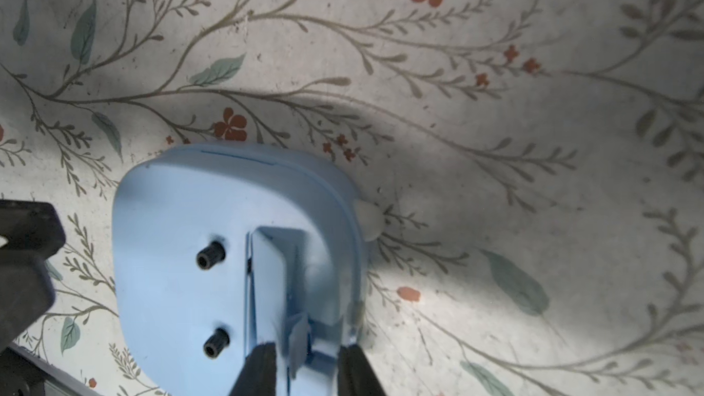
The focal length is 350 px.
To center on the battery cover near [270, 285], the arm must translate left.
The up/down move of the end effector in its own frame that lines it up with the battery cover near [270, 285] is 0.012 metres up.
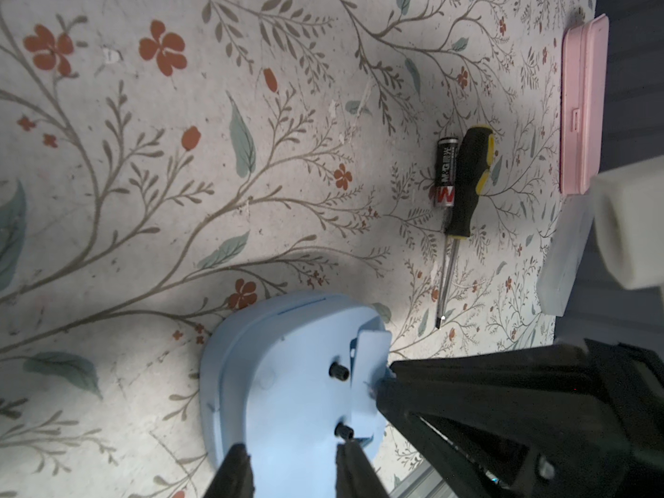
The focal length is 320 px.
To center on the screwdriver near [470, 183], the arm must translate right.
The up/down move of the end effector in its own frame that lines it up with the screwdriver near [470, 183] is 0.040 metres up.
